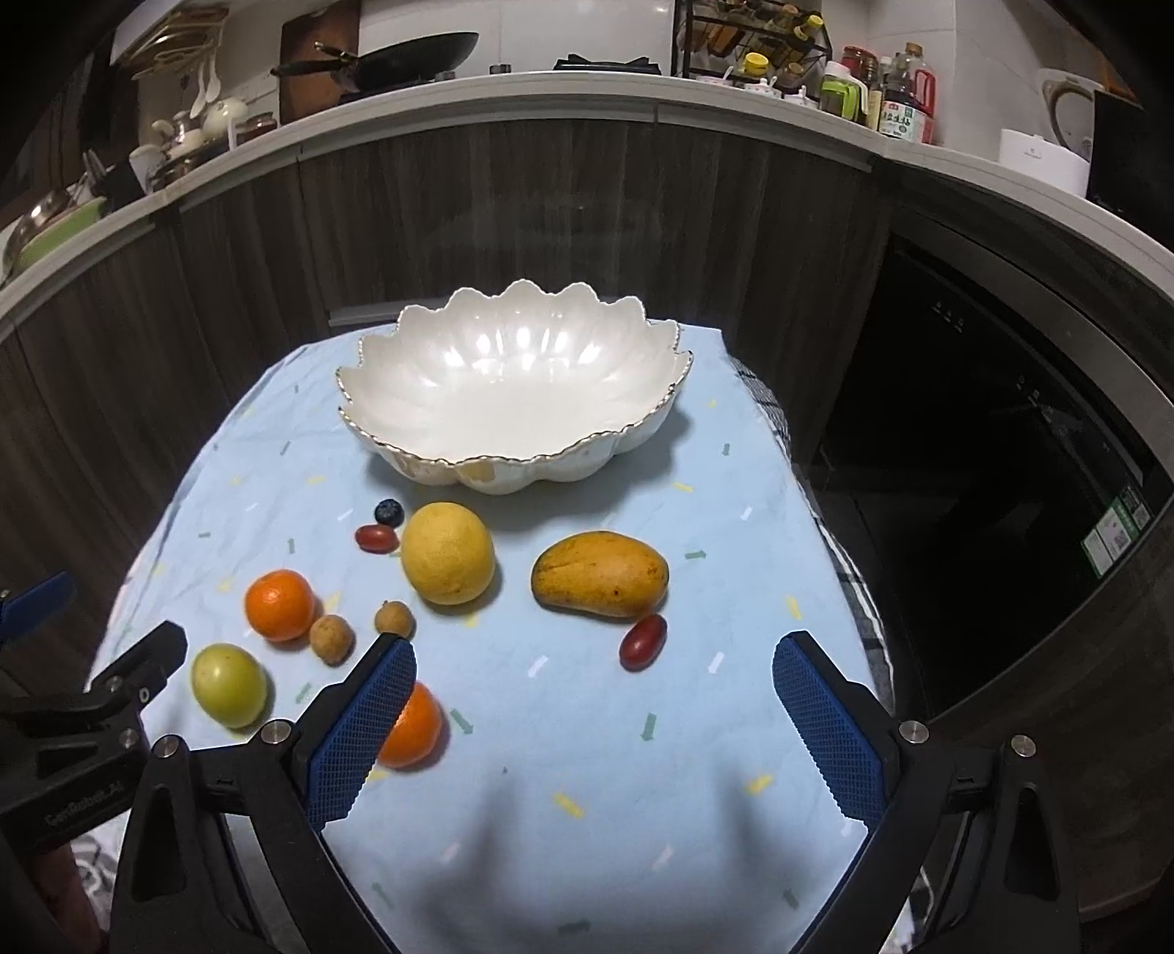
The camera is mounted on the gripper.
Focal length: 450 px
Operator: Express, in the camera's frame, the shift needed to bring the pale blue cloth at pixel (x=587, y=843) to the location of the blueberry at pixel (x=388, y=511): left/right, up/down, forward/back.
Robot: 13.8 cm to the left; 14.9 cm up; 12.6 cm forward
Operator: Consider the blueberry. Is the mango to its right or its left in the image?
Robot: right
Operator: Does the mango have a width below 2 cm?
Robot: no
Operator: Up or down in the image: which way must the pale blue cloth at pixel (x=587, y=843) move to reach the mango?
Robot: up
